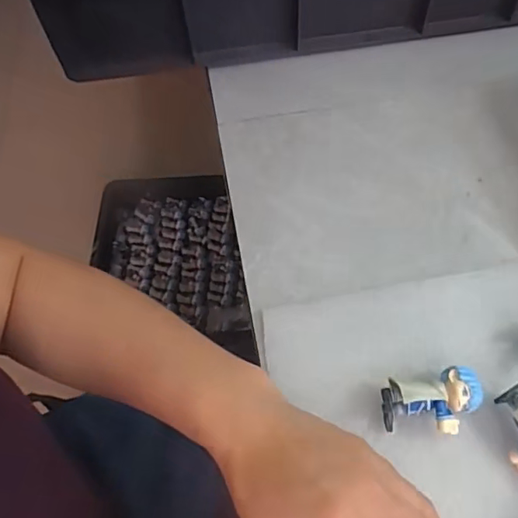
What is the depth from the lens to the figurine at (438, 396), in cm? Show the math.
Edge pixels: (382, 414), (483, 395)
Actual span parallel to the image plane ≈ 6.3 cm
Span in the image = √((483 - 382)² + (414 - 395)²) = 103 px
Focal length ≈ 500 px
Depth = focal length × actual span / span in the image = 500 × 6.3 / 103 = 30.6 cm
